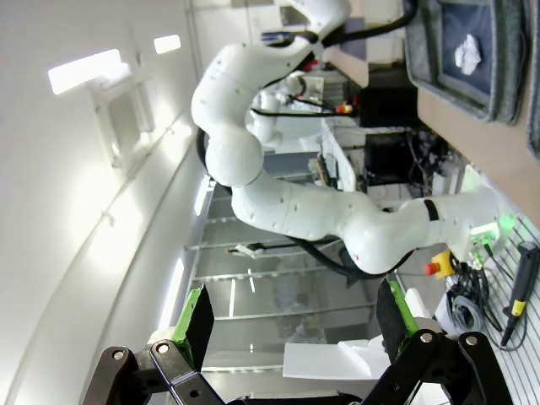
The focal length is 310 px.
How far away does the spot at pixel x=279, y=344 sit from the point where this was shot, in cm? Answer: Roughly 282 cm.
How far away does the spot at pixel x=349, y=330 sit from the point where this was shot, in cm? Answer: Roughly 285 cm.
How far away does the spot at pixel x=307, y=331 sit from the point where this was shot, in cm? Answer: Roughly 291 cm.
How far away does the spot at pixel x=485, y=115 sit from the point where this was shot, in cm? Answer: Roughly 36 cm.
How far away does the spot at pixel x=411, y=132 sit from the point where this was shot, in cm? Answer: Roughly 239 cm.
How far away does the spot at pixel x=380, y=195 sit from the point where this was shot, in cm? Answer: Roughly 304 cm.
